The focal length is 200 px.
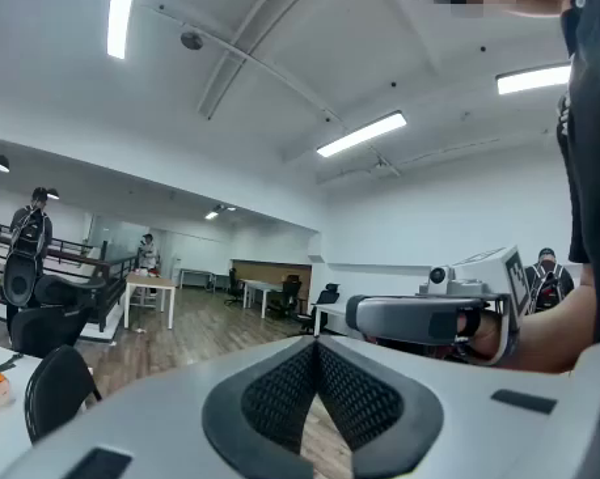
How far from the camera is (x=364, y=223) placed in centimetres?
352.8

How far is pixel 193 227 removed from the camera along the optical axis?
621.8 cm

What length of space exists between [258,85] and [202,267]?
586.7 centimetres

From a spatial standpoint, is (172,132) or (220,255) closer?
(172,132)

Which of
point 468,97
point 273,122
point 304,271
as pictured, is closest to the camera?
point 468,97

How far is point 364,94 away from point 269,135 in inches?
68.87

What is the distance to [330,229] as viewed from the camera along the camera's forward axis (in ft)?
13.587

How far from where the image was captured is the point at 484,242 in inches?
78.73

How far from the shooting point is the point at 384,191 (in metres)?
3.297

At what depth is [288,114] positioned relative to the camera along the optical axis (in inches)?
103.98

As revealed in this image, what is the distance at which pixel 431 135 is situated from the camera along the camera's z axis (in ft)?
7.557

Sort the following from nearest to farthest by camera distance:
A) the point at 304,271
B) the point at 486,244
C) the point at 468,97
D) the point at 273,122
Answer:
the point at 468,97 → the point at 486,244 → the point at 273,122 → the point at 304,271

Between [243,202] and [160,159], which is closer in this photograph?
[160,159]

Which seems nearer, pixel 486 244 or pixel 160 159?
pixel 486 244

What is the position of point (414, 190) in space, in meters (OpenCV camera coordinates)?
(1.860, -0.811, 2.867)

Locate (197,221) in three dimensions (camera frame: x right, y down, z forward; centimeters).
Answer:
(-346.6, -59.6, 628.6)

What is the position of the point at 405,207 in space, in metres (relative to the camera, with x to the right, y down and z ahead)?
(1.728, -0.534, 2.962)

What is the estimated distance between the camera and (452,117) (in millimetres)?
1881

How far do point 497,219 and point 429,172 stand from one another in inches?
49.89

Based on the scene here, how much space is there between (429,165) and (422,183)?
33.8 cm

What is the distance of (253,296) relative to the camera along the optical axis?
6.039 meters

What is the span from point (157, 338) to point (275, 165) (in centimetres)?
347.2

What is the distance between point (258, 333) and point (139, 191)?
5.558 m
